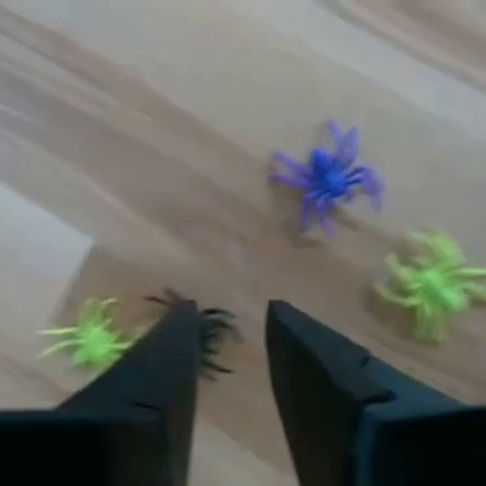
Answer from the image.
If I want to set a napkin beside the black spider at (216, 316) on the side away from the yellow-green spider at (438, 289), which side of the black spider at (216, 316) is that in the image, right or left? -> left
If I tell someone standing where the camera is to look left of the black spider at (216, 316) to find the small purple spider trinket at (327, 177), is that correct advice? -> no
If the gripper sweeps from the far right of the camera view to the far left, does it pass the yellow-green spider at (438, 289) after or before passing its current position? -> before
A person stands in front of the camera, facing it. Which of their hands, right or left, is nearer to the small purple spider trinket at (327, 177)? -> left
